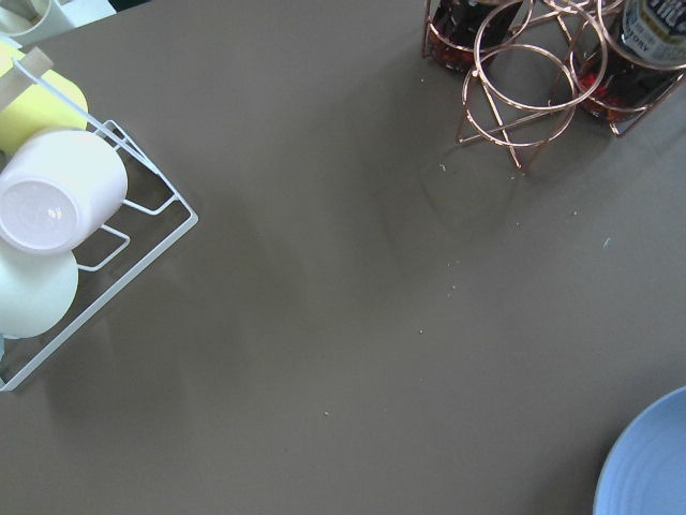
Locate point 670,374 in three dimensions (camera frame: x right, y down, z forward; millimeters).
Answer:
(261, 92, 397)

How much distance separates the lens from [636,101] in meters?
0.395

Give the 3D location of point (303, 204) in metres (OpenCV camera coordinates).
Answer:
(-0.036, -0.051, 0.457)

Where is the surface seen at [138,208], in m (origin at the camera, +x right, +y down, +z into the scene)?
(-0.181, -0.046, 0.441)

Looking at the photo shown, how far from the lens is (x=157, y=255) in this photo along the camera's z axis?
461 mm

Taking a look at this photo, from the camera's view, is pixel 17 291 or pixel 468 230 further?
pixel 468 230

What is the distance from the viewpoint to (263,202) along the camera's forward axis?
462 mm

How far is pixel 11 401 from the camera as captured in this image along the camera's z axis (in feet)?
1.471

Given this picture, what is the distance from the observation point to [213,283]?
1.479 feet

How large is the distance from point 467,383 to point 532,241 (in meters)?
0.133

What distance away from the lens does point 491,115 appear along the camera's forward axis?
0.457m

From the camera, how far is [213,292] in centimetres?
44.9

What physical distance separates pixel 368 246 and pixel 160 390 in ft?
0.726

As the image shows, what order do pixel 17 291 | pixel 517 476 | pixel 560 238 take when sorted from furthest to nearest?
pixel 560 238 > pixel 517 476 > pixel 17 291

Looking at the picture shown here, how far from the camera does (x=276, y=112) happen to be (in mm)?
479

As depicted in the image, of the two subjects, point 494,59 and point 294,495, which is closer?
point 294,495

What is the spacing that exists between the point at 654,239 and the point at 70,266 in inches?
18.34

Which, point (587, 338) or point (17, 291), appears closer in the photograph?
point (17, 291)

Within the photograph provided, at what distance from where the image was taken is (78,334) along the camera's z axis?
455 millimetres

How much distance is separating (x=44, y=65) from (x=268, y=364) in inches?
10.78

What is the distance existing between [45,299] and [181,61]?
0.905 ft

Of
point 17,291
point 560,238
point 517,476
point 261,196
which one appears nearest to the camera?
point 17,291

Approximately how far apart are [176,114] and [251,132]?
0.262 ft
